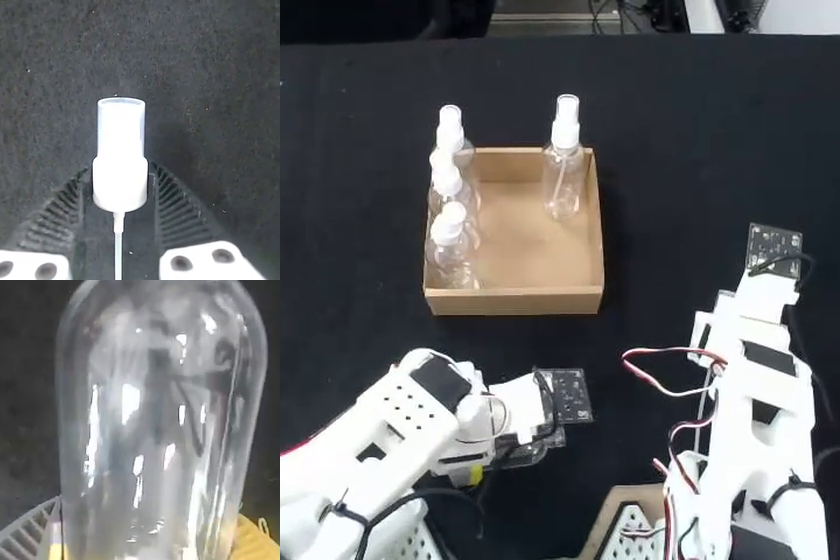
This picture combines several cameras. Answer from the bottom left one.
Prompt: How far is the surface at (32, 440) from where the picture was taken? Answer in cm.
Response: about 13 cm

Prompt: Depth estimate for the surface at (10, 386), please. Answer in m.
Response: about 0.12 m

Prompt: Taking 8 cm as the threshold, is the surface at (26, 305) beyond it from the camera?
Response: yes

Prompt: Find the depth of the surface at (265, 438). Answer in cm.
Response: about 13 cm

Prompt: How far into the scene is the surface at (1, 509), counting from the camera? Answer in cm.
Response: about 13 cm

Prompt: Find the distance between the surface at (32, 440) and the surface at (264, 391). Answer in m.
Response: about 0.07 m

